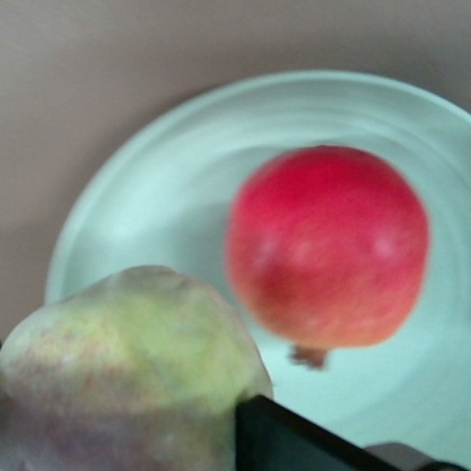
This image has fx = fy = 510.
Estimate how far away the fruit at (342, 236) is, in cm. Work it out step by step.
True size ≈ 7.8 cm
Opposite edges: (251, 315), (406, 182)
Size in the image = √((406 - 251)² + (315 - 182)²) = 204 px
Depth = focal length × true size / size in the image = 510 × 7.8 / 204 = 19.5 cm
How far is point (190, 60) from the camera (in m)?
0.223
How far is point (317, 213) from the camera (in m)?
0.184
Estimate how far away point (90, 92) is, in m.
0.227
